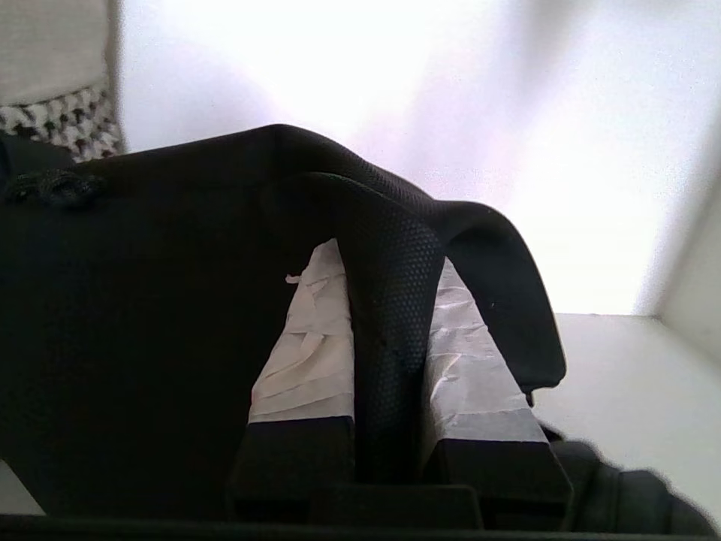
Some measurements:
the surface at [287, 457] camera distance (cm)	7.3
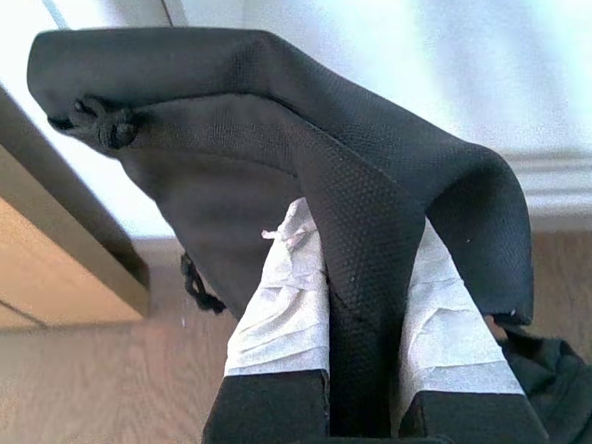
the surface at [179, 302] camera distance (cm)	73.0
